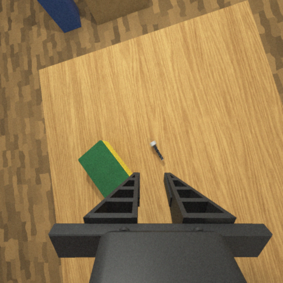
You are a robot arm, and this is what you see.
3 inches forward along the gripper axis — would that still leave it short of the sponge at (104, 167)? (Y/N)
Y
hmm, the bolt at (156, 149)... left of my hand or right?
Right
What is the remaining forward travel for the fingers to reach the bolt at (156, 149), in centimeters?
Approx. 17.0 centimeters
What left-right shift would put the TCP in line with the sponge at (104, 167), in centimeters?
Left: 8.4 centimeters
